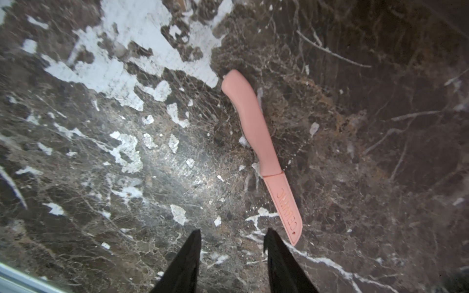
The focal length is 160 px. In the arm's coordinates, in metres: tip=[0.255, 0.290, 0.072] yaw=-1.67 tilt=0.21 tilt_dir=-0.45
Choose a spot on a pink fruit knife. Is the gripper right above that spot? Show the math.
Pink fruit knife: at (237, 88)
Spot straight below the gripper: (228, 185)
Offset right in the image: about 0.006 m
Offset up in the image: about 0.080 m
Image right, in the arm's axes = (cos(yaw), sin(yaw)) = (cos(-1.67), sin(-1.67)) = (-0.099, -0.995)
Image up, in the arm's axes = (-sin(yaw), cos(yaw)) = (0.995, -0.099)
Move = offset right * image right + offset up * image up = 0.006 * (-0.099, -0.995) + 0.080 * (0.995, -0.099) = (0.079, -0.014) m
Goal = tip + move = (0.255, 0.290) + (0.079, -0.014) = (0.334, 0.276) m
Distance to move = sqrt(0.079^2 + (-0.014)^2) = 0.080 m
Lined up (within 0.02 m)? 0.080 >= 0.02, so no
